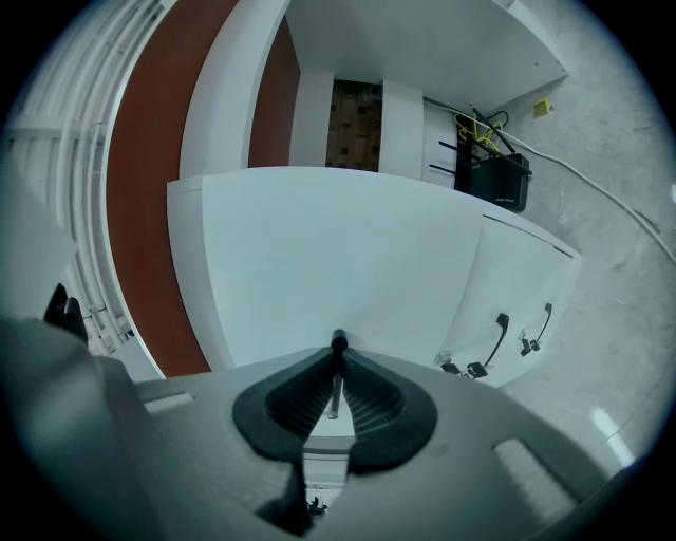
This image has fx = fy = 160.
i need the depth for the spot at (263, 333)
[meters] 0.112 m.
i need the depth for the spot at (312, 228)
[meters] 0.095 m.
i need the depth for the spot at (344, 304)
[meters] 0.107 m.
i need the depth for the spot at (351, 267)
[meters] 0.101 m.
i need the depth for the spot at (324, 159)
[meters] 0.500 m.
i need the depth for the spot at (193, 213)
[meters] 0.107 m.
